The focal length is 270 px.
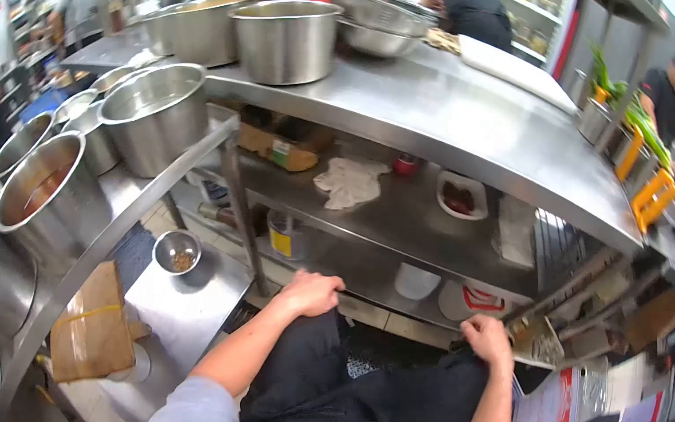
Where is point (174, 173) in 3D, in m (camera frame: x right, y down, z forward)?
(-0.220, -0.048, 0.321)

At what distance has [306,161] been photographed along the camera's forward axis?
709 mm

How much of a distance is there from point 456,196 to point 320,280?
43.9 centimetres

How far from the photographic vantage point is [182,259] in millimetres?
807

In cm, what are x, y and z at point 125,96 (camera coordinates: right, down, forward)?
(-32.0, -16.8, 29.2)

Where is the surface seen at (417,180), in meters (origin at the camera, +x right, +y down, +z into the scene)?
(0.222, -0.083, 0.730)

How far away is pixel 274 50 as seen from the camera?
348mm

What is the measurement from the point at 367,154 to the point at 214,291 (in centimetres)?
64.2

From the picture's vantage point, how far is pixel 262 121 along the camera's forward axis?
28.38 inches

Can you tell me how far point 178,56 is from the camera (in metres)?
0.392

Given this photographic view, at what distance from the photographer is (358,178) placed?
0.706 metres

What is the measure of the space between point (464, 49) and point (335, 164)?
53.4 cm

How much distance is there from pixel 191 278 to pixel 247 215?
40.7 centimetres

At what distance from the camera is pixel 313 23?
33.2 centimetres

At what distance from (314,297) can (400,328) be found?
670 millimetres

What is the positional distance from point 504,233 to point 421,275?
0.869 ft

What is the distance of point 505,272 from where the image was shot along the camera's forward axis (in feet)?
1.897

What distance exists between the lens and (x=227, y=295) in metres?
0.791
